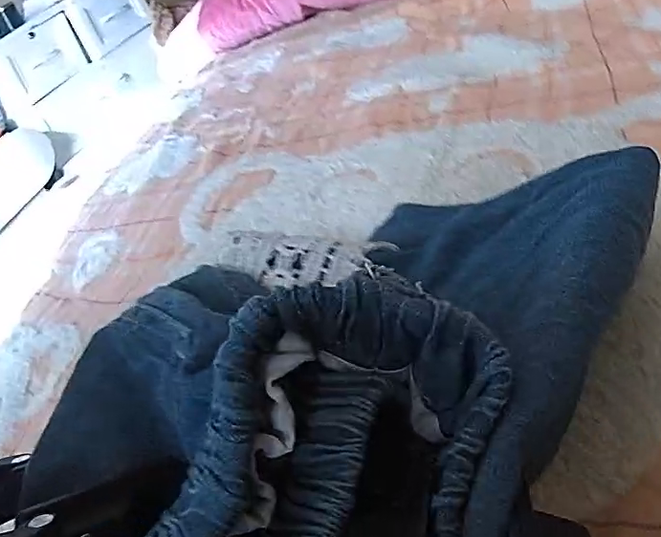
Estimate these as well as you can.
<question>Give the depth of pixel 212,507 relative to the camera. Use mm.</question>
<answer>108 millimetres</answer>
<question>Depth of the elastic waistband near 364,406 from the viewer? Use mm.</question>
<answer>112 millimetres</answer>
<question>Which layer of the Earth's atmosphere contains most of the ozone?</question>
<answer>The stratosphere.</answer>
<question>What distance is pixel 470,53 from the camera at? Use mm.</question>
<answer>412 millimetres</answer>
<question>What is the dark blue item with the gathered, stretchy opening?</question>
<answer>A pair of trousers with an elastic waistband.</answer>
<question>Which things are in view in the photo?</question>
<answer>Dark blue trousers, a patterned orange and cream blanket, pink fabric, and white drawers.</answer>
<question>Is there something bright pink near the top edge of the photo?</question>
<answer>Yes, there is.</answer>
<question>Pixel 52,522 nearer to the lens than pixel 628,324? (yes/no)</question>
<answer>yes</answer>
